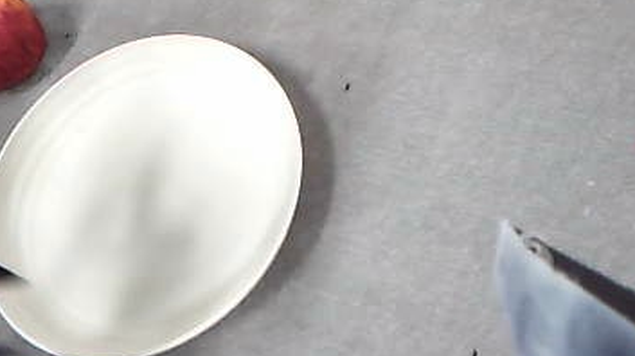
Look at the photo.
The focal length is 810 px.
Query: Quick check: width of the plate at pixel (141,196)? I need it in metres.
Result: 0.200 metres.
